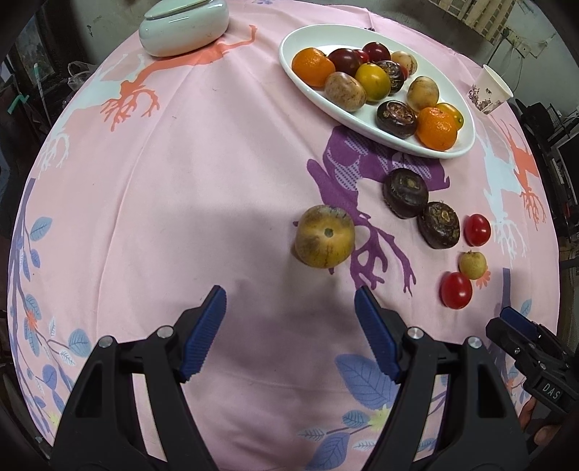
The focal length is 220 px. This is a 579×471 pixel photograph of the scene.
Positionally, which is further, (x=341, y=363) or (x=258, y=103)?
(x=258, y=103)

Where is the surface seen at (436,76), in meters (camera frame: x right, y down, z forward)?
(0.224, -0.234, 0.220)

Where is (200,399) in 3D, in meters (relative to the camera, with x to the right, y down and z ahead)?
(-0.065, 0.124, 0.118)

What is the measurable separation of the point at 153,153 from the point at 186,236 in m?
0.09

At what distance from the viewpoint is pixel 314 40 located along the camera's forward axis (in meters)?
0.21

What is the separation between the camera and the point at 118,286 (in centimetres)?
13.3

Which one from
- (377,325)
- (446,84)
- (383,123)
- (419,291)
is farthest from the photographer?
(446,84)

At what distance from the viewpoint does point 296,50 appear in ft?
0.65

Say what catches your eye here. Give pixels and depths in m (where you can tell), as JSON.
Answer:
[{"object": "pale green lidded bowl", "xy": [184, 25]}, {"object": "white oval plate", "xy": [311, 86]}, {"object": "pink tablecloth", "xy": [180, 180], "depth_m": 0.161}, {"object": "red cherry tomato", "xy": [477, 229], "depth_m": 0.159}]

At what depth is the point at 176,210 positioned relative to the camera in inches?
6.09

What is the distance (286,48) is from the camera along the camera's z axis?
0.18m

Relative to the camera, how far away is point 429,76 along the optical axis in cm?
22.8

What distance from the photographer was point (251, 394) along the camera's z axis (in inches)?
4.92

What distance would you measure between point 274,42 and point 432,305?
35.5 cm

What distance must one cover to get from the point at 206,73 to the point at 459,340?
38.7cm

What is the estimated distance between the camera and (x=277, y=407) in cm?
12.3

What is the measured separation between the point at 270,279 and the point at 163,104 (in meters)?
0.21

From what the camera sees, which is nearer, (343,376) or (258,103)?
(343,376)
